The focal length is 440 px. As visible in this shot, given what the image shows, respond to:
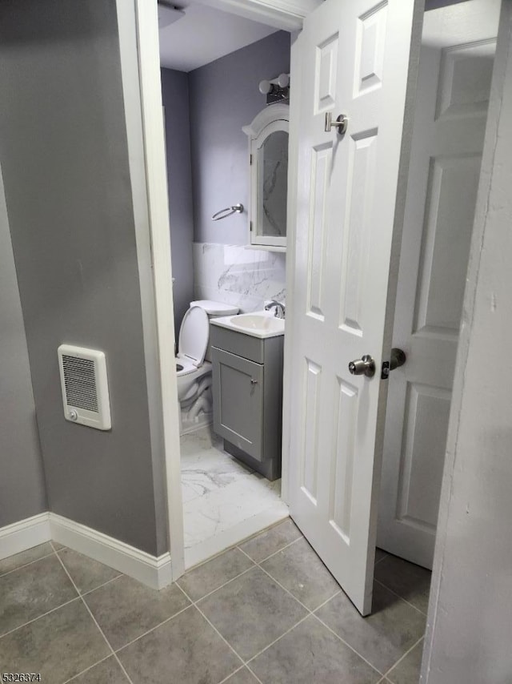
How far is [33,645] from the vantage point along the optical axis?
1.42 meters

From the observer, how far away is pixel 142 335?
1.42 m

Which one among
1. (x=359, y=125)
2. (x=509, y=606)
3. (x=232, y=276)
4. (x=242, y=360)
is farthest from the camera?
(x=232, y=276)

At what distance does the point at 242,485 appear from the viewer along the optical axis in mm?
2316

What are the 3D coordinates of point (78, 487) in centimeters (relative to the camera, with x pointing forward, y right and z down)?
(176, -71, 58)

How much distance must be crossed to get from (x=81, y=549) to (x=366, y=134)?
187 cm

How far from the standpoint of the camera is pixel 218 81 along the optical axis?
280 centimetres

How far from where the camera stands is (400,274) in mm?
1576

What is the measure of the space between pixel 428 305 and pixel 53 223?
131 centimetres

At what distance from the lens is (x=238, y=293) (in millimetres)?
2926

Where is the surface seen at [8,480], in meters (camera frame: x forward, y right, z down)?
(1.77, -0.99, 0.55)

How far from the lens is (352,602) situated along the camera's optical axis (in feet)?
5.11

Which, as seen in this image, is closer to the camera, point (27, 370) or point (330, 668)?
point (330, 668)

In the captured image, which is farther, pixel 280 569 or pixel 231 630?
pixel 280 569

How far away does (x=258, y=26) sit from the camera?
2.30 m

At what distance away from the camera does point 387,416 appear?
1.69 metres

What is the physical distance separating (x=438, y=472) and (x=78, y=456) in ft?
4.45

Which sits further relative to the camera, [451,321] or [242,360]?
[242,360]

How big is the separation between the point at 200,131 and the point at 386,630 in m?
2.97

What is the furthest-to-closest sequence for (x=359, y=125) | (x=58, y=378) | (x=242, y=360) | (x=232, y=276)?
(x=232, y=276) > (x=242, y=360) > (x=58, y=378) > (x=359, y=125)

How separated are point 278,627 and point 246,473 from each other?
0.99 metres

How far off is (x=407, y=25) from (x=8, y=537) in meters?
2.21

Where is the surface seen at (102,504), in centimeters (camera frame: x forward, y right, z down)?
(171, -60, 63)
